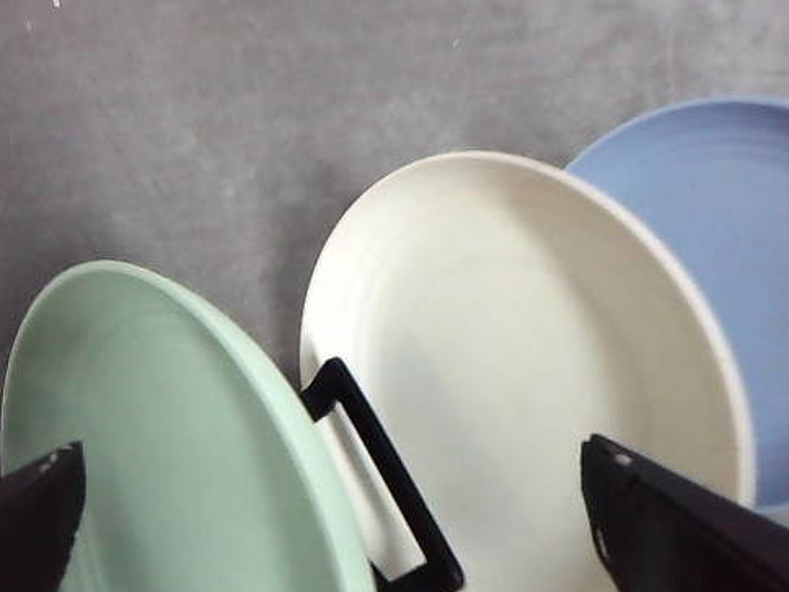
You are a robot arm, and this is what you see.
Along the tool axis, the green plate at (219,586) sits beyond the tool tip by 0.089 m.
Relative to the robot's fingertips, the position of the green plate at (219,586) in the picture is lower.
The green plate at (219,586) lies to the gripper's left.
